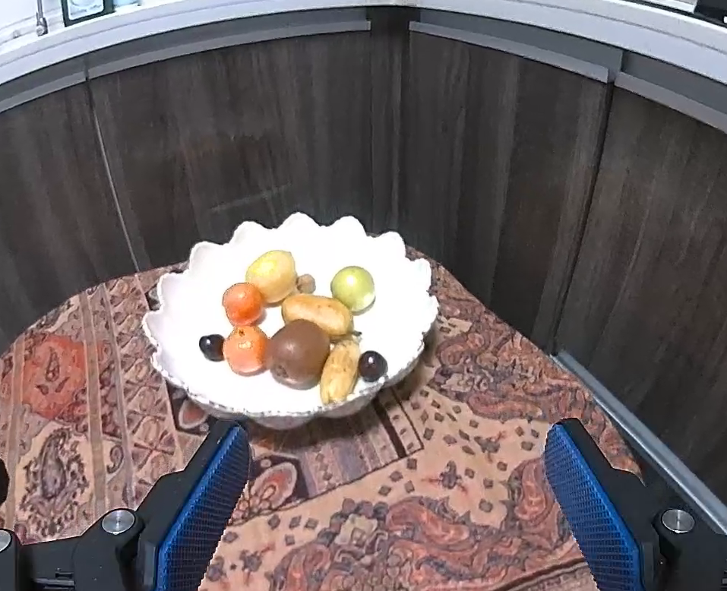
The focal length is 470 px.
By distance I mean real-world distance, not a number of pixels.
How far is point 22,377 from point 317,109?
0.534m

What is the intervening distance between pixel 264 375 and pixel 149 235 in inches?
13.40

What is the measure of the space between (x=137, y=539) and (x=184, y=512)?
12 millimetres

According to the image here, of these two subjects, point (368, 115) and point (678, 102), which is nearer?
point (678, 102)

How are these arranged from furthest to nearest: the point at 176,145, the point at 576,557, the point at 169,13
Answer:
the point at 176,145 > the point at 169,13 > the point at 576,557

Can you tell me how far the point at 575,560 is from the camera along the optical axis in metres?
0.279

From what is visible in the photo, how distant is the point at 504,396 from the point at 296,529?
215mm

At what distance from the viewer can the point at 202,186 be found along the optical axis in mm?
634

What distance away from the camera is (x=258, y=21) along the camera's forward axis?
1.740ft

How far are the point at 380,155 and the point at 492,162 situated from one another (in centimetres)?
25.4

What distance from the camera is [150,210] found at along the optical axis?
617 mm

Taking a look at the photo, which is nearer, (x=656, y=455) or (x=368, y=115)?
(x=656, y=455)

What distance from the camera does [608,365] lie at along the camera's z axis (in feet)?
1.490

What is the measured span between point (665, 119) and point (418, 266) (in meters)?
0.277

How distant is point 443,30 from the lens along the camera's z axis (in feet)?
1.711

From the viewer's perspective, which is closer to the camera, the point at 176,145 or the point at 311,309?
the point at 311,309

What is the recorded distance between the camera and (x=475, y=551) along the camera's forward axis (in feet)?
0.976

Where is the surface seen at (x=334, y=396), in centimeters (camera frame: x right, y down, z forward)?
(-2.4, 8.3, 37.8)

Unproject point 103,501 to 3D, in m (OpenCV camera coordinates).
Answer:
(-0.225, 0.174, 0.328)

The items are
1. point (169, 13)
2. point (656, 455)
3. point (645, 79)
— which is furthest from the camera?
point (169, 13)

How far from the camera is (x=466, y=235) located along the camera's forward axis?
63.2 centimetres

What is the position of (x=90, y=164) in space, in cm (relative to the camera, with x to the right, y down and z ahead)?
(-37.0, -17.4, 53.7)

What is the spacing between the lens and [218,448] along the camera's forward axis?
10.1 centimetres
